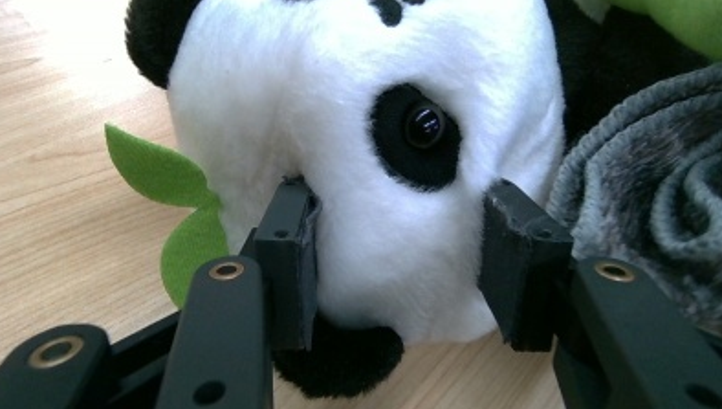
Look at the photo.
Input: For this image, determine the depth of the black-and-white plush panda at <369, 98>. In centimeters, please. Format: JSON
Output: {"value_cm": 8.3}
Input: For this image, determine the depth of the point at <477, 226>. In centimeters, please. Format: JSON
Output: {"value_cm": 9.1}
Input: For this image, determine the depth of the point at <39, 208>. In centimeters, please. Format: JSON
Output: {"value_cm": 14.4}
Input: For this image, determine the depth of the point at <55, 99>. In centimeters, please. Format: JSON
Output: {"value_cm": 17.2}
Input: For this image, determine the depth of the point at <383, 145>. In centimeters, please. Format: JSON
Output: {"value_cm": 8.6}
Input: For this image, determine the depth of the point at <240, 24>. In centimeters, please. Format: JSON
Output: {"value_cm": 10.6}
Input: Kindly provide the distance between the point at <240, 24> and the black-and-white plush panda at <369, 98>. In centimeters, please. Format: JSON
Output: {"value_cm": 4.9}
